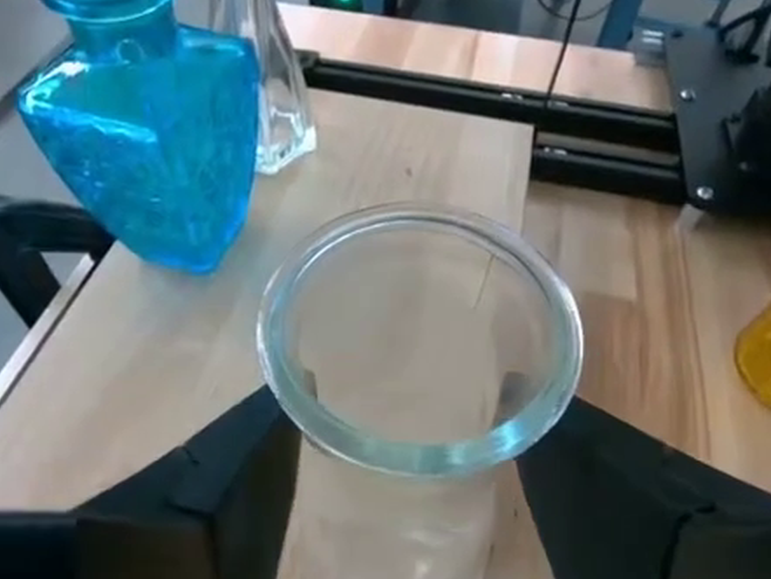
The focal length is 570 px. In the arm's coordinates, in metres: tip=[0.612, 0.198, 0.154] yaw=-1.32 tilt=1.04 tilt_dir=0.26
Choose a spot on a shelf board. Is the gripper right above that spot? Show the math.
Shelf board: pixel (377, 178)
Where the gripper would land: (399, 556)
Error right in the image ≈ -0.005 m
Error up in the image ≈ 0.178 m
Image right, in the arm's axes = (cos(yaw), sin(yaw)) = (cos(-1.32), sin(-1.32)) = (0.248, -0.969)
Image up, in the arm's axes = (-sin(yaw), cos(yaw)) = (0.969, 0.248)
Move = error right × image right + error up × image up = -0.005 × (0.248, -0.969) + 0.178 × (0.969, 0.248) = (0.171, 0.049) m
Target = tip + move = (0.612, 0.198) + (0.171, 0.049) = (0.783, 0.247) m
Length of the move = √(0.171² + 0.049²) = 0.178 m
Lined up (within 0.02 m)? 0.178 ≥ 0.02, so no
